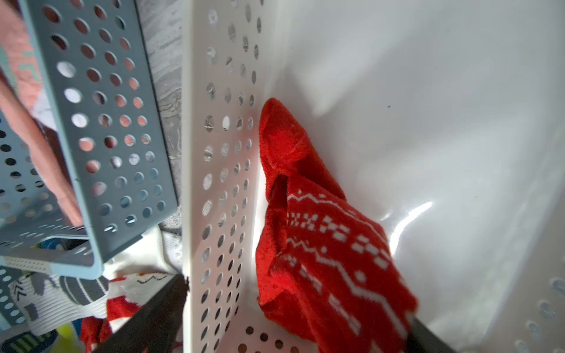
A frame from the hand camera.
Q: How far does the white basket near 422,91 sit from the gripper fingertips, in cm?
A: About 14.1 cm from the white basket near 422,91.
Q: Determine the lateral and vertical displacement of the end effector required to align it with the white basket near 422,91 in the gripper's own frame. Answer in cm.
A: You'd move 9.4 cm to the right and 7.5 cm up.
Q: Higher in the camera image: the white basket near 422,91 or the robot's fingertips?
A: In the camera image, the white basket near 422,91 appears higher than the robot's fingertips.
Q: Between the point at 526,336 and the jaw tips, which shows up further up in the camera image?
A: The jaw tips are further up in the camera image.
